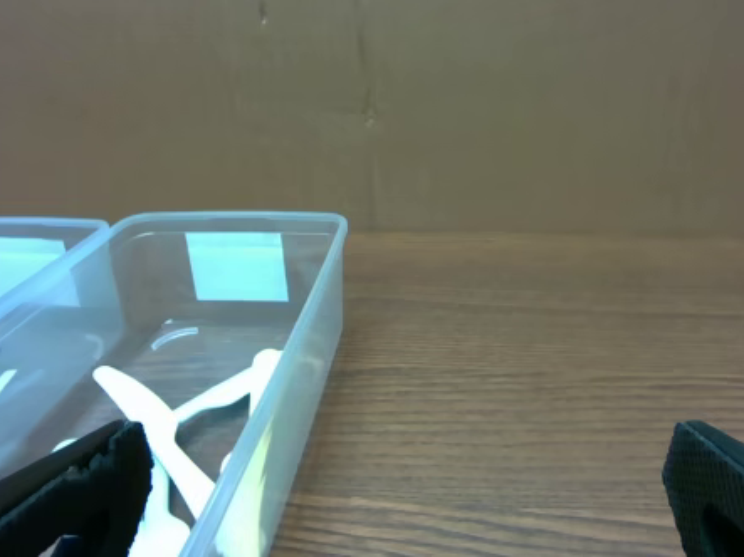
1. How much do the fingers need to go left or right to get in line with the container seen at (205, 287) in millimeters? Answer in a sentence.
Measured sideways from the fingers, the position of the container seen at (205, 287) is 169 millimeters to the left.
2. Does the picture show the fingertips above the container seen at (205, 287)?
No.
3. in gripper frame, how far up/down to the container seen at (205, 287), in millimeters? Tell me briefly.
Shift 150 millimeters down.
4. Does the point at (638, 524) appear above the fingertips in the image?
No.
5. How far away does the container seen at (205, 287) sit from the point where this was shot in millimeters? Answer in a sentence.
The distance from the camera to the container seen at (205, 287) comes out to 466 millimeters.
